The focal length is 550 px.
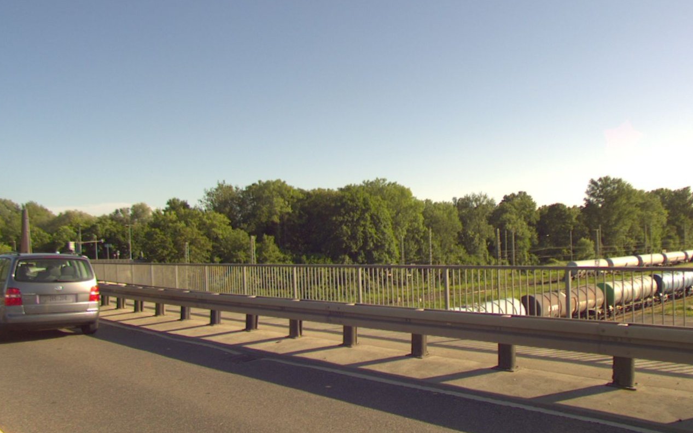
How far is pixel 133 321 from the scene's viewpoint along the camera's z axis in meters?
12.5

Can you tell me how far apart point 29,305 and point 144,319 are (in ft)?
12.4

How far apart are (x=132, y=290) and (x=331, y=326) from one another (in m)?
5.91

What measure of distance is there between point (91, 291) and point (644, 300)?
8.89 metres

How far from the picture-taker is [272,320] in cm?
1115

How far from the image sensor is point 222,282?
53.4 ft

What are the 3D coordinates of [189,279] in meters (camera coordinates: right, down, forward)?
(-5.10, 2.00, 17.94)

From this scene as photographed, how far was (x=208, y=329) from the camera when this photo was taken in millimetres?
10544

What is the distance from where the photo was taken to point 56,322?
911cm

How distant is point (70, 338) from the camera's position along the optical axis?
10293 mm

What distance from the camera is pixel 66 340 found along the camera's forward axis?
10.2 metres

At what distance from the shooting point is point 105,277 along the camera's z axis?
10.2m

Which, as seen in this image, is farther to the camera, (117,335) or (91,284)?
(117,335)

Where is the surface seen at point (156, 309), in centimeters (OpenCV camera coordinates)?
(-445, 212, 1292)

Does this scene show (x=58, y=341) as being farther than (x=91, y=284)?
Yes

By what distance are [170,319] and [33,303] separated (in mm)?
3547

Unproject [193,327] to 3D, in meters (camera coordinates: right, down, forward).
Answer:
(-3.00, 2.13, 10.79)

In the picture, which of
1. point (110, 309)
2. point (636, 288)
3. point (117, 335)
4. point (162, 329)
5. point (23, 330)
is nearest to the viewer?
point (636, 288)

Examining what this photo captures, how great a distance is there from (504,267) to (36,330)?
7.80 m

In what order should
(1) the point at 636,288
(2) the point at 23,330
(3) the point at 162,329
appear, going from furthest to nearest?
(3) the point at 162,329 → (2) the point at 23,330 → (1) the point at 636,288

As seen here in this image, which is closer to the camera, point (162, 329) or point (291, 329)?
point (291, 329)

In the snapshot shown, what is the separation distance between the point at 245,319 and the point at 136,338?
213 cm

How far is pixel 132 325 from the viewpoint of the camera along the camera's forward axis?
12.1 meters
